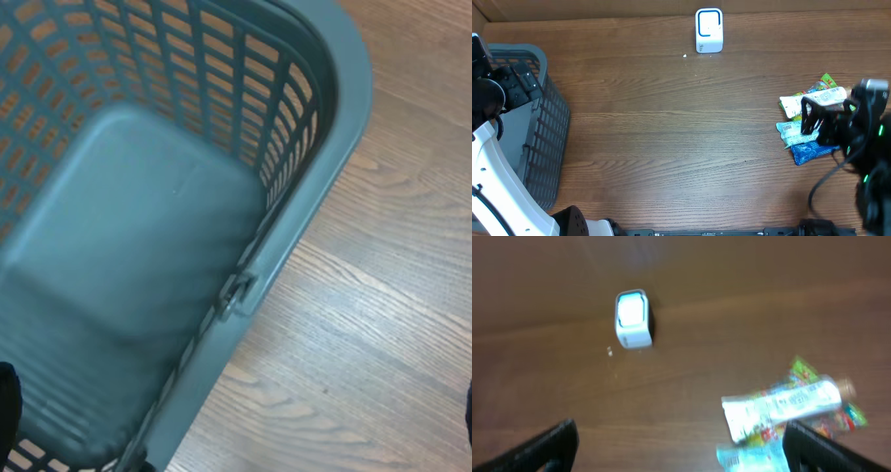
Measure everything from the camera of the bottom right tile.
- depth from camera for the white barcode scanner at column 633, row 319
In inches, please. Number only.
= 22
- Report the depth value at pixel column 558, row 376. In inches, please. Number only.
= 23
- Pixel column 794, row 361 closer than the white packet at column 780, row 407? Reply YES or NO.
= NO
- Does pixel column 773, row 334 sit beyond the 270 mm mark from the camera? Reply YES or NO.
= YES
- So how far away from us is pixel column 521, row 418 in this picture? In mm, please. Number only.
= 534
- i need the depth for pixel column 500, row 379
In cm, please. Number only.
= 65
